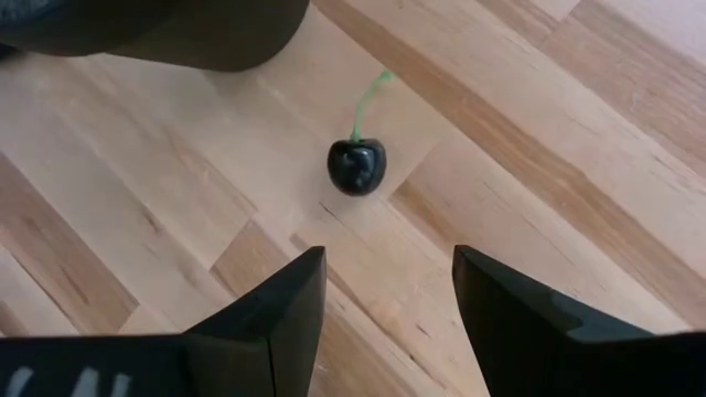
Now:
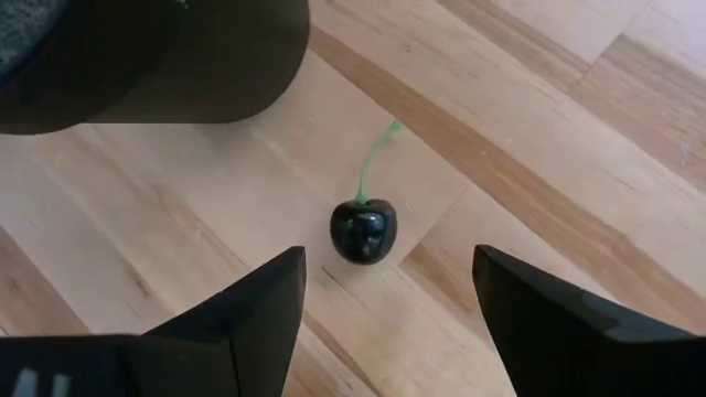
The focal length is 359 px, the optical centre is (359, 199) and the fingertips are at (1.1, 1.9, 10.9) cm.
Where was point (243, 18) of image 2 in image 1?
out of view
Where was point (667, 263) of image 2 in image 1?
[616, 195]
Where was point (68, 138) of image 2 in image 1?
[81, 85]
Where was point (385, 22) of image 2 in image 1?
out of view
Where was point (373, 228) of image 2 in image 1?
[365, 162]
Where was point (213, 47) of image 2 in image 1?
out of view
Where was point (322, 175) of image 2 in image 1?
[321, 120]
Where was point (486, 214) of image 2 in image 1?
[464, 153]
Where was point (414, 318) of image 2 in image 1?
[400, 245]
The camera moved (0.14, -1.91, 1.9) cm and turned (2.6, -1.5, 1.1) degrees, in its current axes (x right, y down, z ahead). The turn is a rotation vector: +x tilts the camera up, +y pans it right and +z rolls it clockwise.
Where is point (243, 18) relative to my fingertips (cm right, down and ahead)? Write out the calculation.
Match in image 1: out of view, so can't triangulate
Estimated depth ~ 9.5 cm
Right of the camera = (x - centre x) * depth / focal length = (243 - 359) * 9.5 / 359 = -3.1 cm
Down from the camera = (y - centre y) * depth / focal length = (18 - 199) * 9.5 / 359 = -4.8 cm
Offset = (right, down, depth) - fingertips = (-3.1, -4.8, 9.5) - (1.1, 1.9, 10.9) = (-4.2, -6.7, -1.4) cm
Between the fingers? no
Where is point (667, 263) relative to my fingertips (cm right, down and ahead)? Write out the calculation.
Match in image 1: (616, 195)
Lens distortion: small
With the camera's turn undone = (616, 195) rotated by (-2.6, 1.5, -1.1) degrees = (631, 206)
Shift in y = 206 - 263 = -57 px
Pixels from centre = 206 - 199 = 7 px
Depth = (focal length * move down - pixels from centre * move ahead) / shift = (359 * (-1.91) - 7 * 1.9) / (-57) = (-685.69 - 13.3) / (-57) = -698.99 / (-57) = 12.3 cm
Right of the camera = (x - centre x) * depth / focal length = (667 - 359) * 12.3 / 359 = 10.6 cm
Down from the camera = (y - centre y) * depth / focal length = (263 - 199) * 12.3 / 359 = 2.2 cm
Offset = (right, down, depth) - fingertips = (10.6, 2.2, 12.3) - (1.1, 1.9, 10.9) = (9.5, 0.3, 1.4) cm
Between the fingers? no
